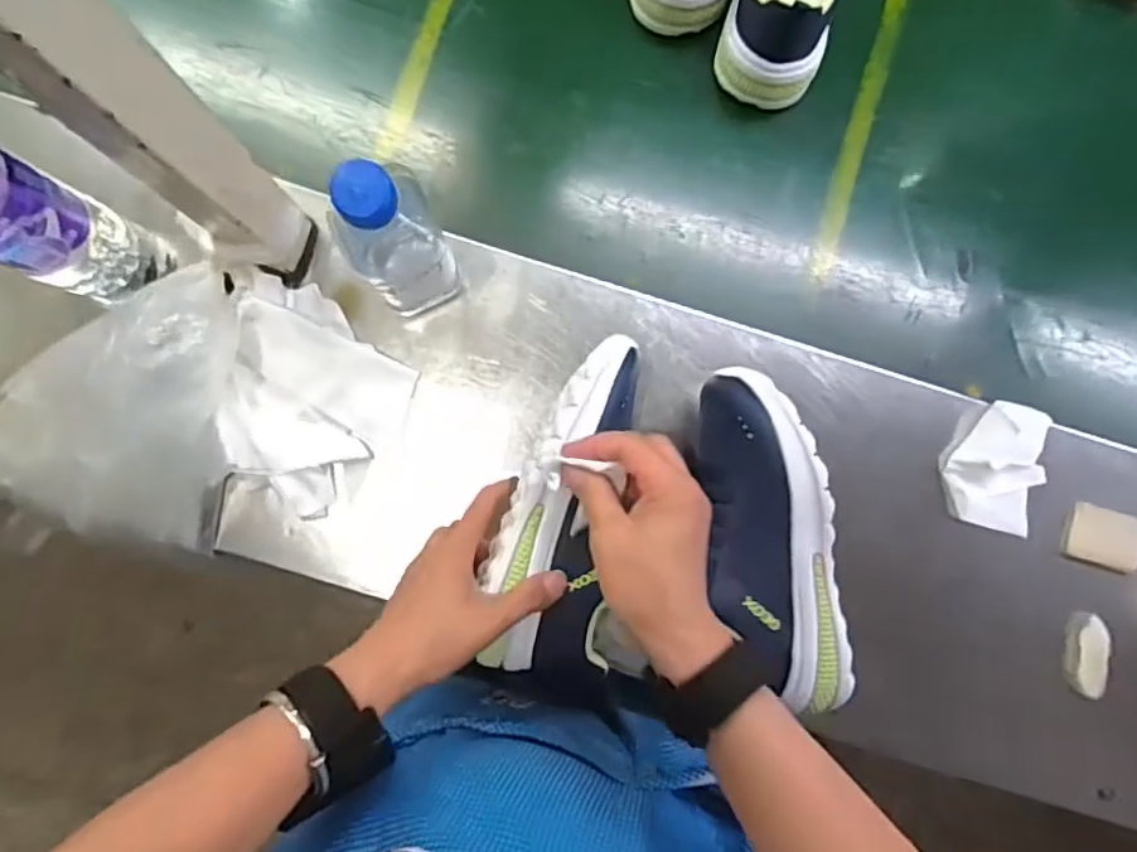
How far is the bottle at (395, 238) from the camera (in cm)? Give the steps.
Edge pixels: (350, 158), (426, 311)
Actual span: about 10.9 cm
Apparent span = sqrt((426 - 350)^2 + (311 - 158)^2) = 171 px
Focal length: about 710 px
Depth = focal length * actual span / apparent span = 710 * 10.9 / 171 = 45.3 cm
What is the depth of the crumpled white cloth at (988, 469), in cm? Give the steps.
Edge pixels: (1013, 402), (975, 525)
Actual span: about 9.6 cm
Apparent span = sqrt((1013 - 975)^2 + (525 - 402)^2) = 129 px
Depth = focal length * actual span / apparent span = 710 * 9.6 / 129 = 52.8 cm
